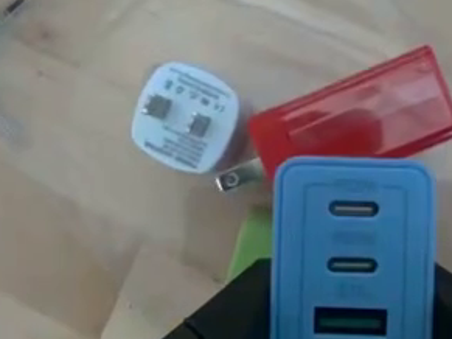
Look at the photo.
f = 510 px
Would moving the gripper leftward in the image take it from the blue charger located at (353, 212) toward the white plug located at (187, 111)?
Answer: yes
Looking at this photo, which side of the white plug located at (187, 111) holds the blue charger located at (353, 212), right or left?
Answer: right
